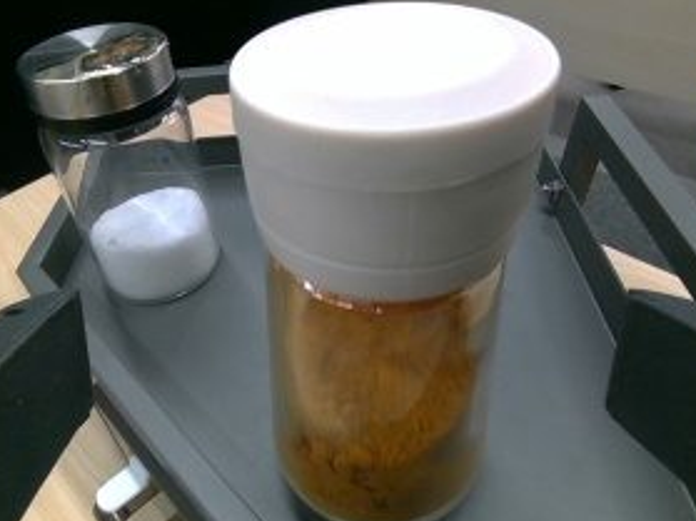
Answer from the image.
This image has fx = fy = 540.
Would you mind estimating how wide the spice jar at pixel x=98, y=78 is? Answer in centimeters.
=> 5.5 cm
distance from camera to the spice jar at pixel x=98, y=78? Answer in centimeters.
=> 18.4 cm
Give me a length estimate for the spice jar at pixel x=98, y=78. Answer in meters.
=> 0.116 m
